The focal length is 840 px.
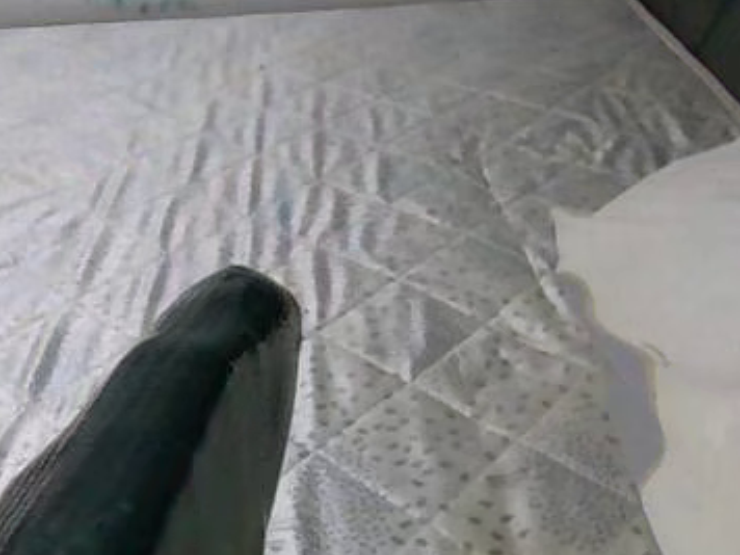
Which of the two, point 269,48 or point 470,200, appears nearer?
point 470,200

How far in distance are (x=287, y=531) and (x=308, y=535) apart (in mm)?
13

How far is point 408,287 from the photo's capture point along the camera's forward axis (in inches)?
28.51

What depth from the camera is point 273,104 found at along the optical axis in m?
1.042

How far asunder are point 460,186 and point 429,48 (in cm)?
36.6

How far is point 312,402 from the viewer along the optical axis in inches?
24.42

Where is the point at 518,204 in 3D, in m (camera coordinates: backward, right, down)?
(-0.820, 0.147, -0.071)

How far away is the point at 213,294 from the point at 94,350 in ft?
2.073

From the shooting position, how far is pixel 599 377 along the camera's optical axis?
61.9 cm

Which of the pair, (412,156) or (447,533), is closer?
(447,533)

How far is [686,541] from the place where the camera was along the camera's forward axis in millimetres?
409

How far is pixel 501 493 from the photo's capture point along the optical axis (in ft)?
1.771

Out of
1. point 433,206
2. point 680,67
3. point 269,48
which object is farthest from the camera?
point 269,48

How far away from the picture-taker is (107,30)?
1.289 metres

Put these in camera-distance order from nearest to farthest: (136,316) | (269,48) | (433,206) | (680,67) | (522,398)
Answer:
1. (522,398)
2. (136,316)
3. (433,206)
4. (680,67)
5. (269,48)

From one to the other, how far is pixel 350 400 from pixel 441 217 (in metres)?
0.256

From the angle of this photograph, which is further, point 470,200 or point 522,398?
point 470,200

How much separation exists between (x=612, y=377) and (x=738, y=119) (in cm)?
50.9

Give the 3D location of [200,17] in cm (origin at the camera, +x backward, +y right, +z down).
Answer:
(-131.0, -25.2, -39.2)

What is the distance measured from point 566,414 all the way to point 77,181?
1.920 ft

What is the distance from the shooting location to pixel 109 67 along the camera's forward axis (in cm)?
117.4

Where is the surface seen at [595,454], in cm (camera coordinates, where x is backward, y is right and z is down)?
(-56.0, 15.3, 12.0)

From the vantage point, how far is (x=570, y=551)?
1.642ft
